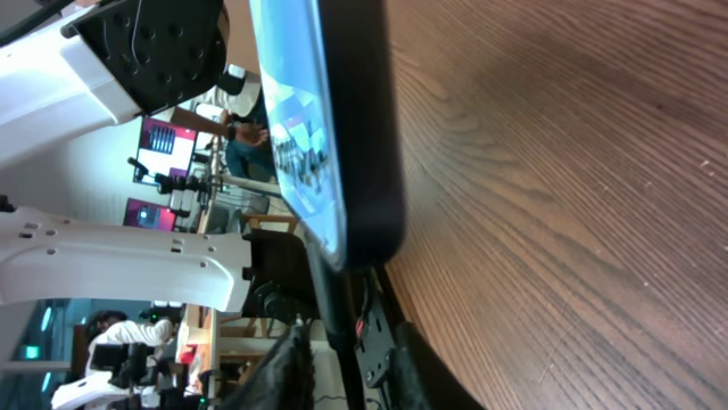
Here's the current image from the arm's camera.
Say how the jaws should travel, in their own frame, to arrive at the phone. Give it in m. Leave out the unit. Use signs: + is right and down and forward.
-0.003, -0.071, -0.032

